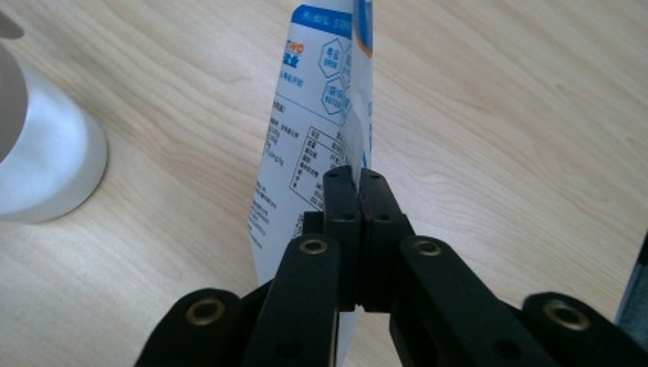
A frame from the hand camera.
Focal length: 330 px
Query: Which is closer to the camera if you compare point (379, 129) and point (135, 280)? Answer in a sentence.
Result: For point (379, 129) versus point (135, 280), closer to the camera is point (135, 280).
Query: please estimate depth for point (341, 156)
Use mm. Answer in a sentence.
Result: Point (341, 156) lies at roughly 118 millimetres from the camera.
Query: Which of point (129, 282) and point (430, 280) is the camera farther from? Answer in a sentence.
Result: Of point (129, 282) and point (430, 280), the one with the larger depth is point (129, 282).
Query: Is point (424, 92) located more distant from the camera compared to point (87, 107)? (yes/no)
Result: yes
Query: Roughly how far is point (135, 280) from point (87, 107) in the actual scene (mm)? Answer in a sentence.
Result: The 3D distance between point (135, 280) and point (87, 107) comes to 115 millimetres.
